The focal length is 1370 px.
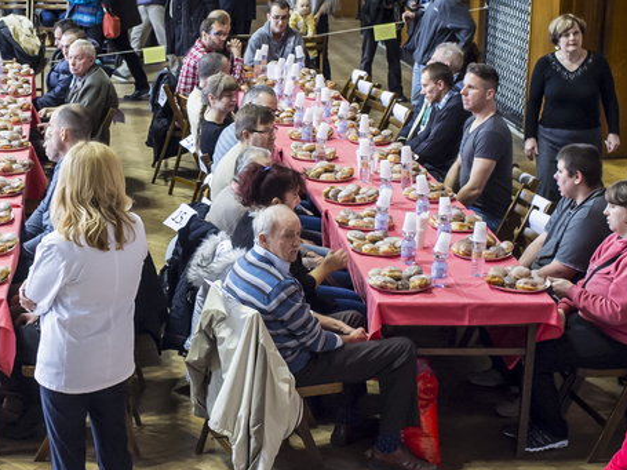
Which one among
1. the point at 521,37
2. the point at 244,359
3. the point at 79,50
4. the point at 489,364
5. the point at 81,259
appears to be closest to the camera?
the point at 81,259

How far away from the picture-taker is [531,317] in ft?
20.3

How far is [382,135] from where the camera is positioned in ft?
30.9

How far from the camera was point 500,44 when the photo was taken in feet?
45.5

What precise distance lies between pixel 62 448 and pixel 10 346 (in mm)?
1147

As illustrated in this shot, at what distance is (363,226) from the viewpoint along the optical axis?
23.5 ft

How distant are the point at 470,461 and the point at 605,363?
2.50ft

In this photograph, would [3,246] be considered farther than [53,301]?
Yes

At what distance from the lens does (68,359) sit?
15.9 feet

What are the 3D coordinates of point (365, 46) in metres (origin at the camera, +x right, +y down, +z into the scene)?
(0.57, -2.05, 14.89)

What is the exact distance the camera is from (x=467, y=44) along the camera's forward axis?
11552 millimetres

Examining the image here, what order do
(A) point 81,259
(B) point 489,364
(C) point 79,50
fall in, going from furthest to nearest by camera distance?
1. (C) point 79,50
2. (B) point 489,364
3. (A) point 81,259

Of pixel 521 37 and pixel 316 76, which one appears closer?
pixel 316 76

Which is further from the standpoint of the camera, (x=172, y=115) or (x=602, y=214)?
(x=172, y=115)

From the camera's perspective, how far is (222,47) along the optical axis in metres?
10.5

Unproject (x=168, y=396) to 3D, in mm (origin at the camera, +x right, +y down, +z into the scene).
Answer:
(-742, 828, 6992)

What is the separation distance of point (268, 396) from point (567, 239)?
1.78m

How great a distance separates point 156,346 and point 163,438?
0.77 metres

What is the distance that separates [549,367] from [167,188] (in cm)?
506

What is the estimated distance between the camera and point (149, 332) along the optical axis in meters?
6.62

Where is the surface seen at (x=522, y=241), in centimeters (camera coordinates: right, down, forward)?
(116, 4, 773)

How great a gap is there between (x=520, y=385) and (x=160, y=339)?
1.81m

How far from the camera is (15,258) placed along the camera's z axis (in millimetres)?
6508
